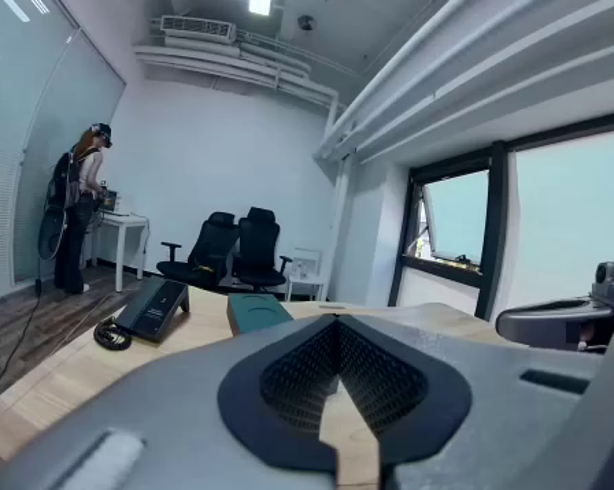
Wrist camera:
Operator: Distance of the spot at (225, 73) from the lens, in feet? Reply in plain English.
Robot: Its depth is about 6.7 feet.
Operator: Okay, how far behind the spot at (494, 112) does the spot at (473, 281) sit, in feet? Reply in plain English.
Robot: 1.2 feet, approximately.
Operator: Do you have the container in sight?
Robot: yes
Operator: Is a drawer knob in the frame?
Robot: no
